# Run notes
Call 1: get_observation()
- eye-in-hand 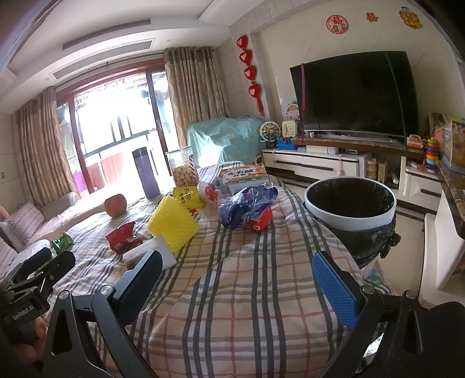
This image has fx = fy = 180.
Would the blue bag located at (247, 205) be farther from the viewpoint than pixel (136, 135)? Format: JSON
{"value": false}

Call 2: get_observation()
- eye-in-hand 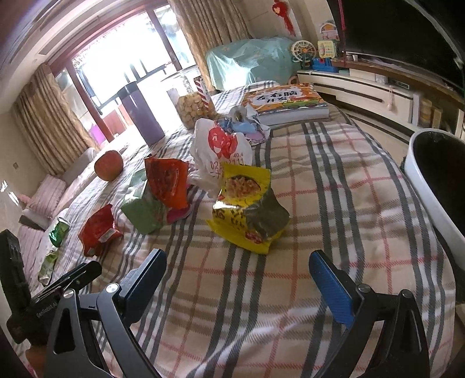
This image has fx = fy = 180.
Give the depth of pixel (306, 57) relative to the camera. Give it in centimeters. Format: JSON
{"value_cm": 122.0}

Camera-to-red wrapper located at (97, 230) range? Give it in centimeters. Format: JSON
{"value_cm": 20.1}

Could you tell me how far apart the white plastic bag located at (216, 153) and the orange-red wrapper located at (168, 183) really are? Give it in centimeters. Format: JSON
{"value_cm": 7.0}

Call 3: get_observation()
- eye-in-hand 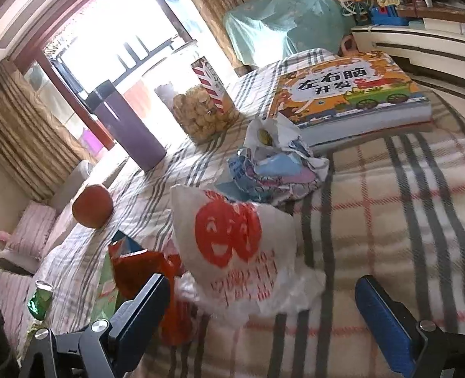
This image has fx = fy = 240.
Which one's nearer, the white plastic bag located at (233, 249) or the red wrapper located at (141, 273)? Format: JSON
{"value": "white plastic bag"}

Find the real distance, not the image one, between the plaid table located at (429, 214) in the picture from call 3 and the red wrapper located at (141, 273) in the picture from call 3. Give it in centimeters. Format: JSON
{"value_cm": 17.5}

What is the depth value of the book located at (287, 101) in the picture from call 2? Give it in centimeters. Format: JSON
{"value_cm": 27.3}

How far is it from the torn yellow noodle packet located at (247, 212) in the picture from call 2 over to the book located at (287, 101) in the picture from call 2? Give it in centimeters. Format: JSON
{"value_cm": 25.2}

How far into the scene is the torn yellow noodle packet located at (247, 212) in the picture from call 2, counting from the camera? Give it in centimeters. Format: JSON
{"value_cm": 11.8}

